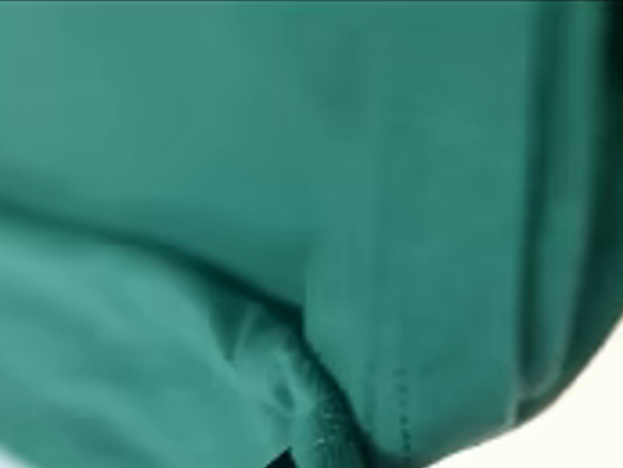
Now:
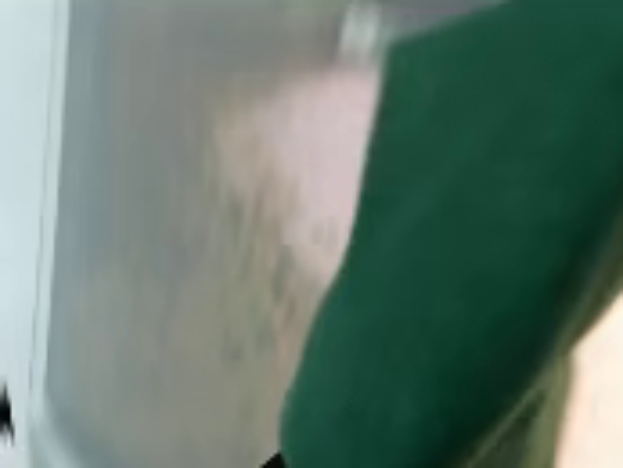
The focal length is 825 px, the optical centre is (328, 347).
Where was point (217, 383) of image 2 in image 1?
out of view
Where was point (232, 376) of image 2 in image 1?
out of view
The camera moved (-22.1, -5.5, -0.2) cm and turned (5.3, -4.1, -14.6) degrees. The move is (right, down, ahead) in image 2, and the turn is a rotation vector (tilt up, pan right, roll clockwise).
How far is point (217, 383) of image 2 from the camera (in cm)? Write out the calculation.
Same point in image 1: out of view, so can't triangulate
Depth ≈ 73.1 cm
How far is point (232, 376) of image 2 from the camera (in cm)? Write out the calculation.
Same point in image 1: out of view, so can't triangulate
Depth ≈ 70.9 cm
